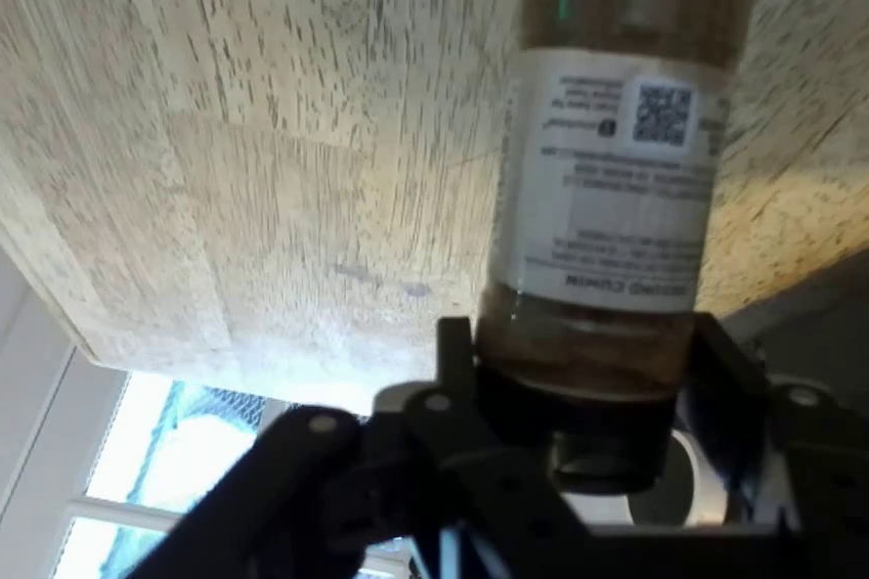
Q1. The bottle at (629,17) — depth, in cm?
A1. 12.8 centimetres

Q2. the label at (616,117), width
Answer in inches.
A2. 1.5 inches

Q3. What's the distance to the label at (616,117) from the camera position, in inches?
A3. 5.1 inches

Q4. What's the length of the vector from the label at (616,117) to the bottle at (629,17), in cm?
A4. 1.7 centimetres

